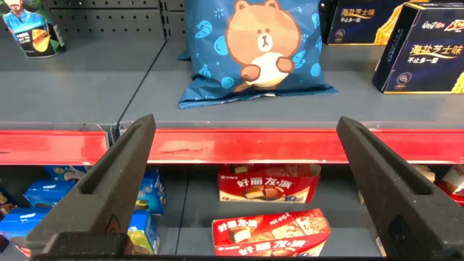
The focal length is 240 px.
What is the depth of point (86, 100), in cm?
30.0
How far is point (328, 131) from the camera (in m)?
0.256
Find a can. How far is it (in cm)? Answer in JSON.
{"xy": [34, 32], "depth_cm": 37.2}
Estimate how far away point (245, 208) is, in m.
0.609
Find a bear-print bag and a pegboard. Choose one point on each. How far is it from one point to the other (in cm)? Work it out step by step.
Bear-print bag: at (255, 39), depth ≈ 25.3 cm
Pegboard: at (127, 24), depth ≈ 45.5 cm
Gap in the image plane ≈ 24.9 cm
Depth gap = 45.5 - 25.3 = 20.2 cm
Distance = √(gap in the image plane² + depth gap²) = √(24.9² + 20.2²) = 32.1 cm
